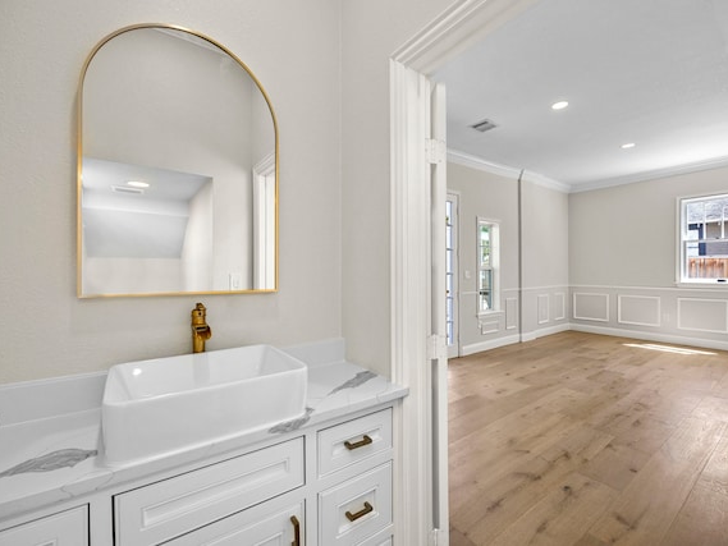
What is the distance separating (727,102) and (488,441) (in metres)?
3.96

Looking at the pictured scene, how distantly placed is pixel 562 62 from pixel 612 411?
9.76 ft

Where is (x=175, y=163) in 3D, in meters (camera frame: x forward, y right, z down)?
(1.32, -0.74, -0.44)

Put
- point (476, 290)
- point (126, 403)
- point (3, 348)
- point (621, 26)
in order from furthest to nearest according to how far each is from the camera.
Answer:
1. point (476, 290)
2. point (621, 26)
3. point (3, 348)
4. point (126, 403)

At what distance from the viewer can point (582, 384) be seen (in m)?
3.66

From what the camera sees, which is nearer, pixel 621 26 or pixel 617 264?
pixel 621 26

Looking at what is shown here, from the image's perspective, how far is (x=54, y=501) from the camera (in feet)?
2.36

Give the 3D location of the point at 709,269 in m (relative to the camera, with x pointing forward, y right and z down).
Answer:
(5.23, 5.41, -0.06)

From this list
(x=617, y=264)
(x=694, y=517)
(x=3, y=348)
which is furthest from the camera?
(x=617, y=264)

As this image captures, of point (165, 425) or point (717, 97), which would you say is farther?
point (717, 97)

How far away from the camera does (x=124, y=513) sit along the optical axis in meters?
0.81

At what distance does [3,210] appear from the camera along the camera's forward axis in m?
1.03

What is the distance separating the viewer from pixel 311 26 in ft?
5.32

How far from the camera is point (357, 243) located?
1582 millimetres

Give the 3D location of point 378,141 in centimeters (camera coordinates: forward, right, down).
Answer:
(144, 6, -57)

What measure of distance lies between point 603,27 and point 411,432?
111 inches

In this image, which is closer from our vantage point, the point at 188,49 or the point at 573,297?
the point at 188,49

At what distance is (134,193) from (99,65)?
438 mm

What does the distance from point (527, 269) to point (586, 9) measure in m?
4.24

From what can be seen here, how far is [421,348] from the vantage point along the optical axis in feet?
4.39

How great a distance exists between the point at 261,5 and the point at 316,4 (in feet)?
0.97

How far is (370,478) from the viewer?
123 centimetres

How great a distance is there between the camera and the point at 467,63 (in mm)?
2600
